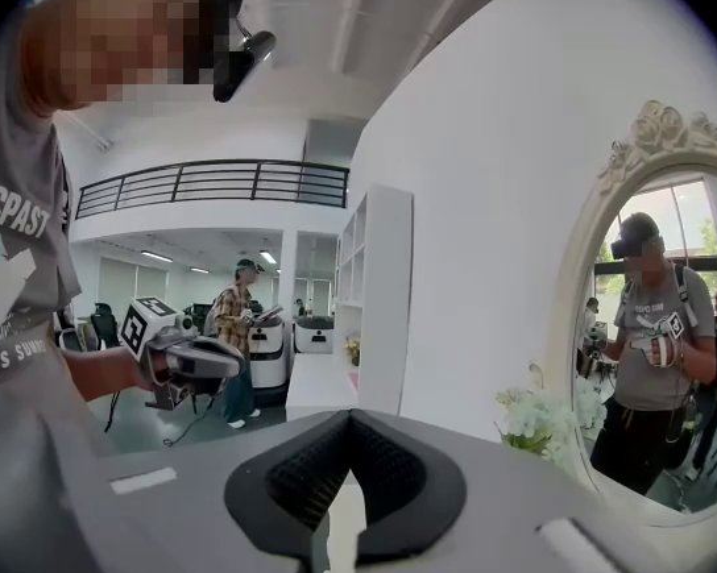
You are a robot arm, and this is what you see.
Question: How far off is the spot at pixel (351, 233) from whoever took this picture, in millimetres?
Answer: around 1479 mm

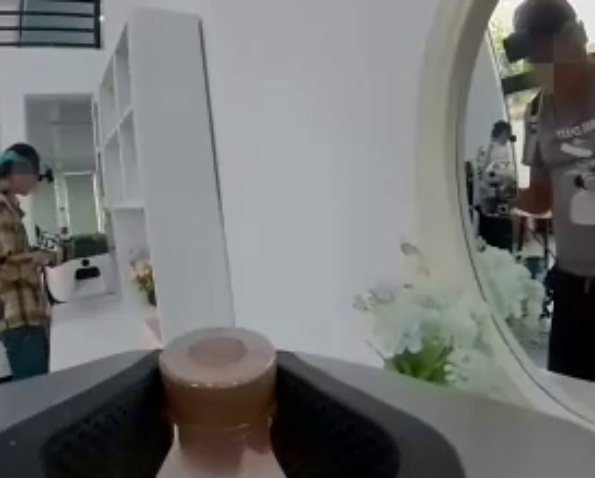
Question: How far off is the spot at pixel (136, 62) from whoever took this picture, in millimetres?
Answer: around 803 mm

